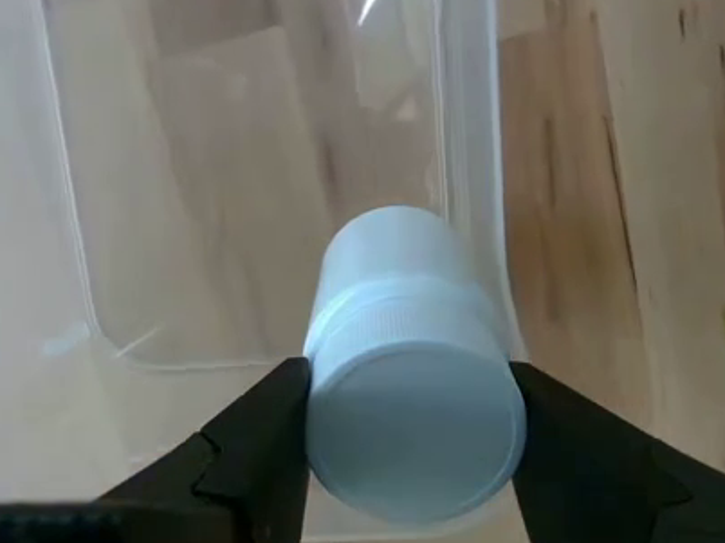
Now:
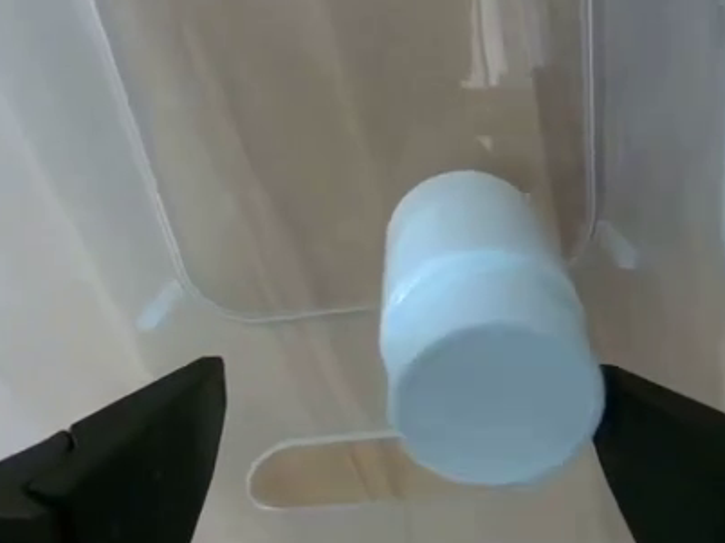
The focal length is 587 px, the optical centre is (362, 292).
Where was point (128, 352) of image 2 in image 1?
hidden
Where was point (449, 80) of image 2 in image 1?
hidden
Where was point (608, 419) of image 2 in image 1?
on the gripper
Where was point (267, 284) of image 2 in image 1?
hidden
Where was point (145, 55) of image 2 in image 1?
[189, 266]
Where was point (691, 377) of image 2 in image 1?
out of view
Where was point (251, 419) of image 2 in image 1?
out of view
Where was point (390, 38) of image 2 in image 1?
hidden
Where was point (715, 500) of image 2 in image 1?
on the gripper
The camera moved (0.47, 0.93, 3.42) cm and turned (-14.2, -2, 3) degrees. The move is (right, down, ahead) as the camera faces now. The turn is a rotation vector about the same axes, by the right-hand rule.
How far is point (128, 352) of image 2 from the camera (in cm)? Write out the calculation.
Match in image 1: hidden, so can't triangulate
Estimated depth ≈ 19.1 cm
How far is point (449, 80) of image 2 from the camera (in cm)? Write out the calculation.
Match in image 1: hidden, so can't triangulate
Estimated depth ≈ 14.5 cm
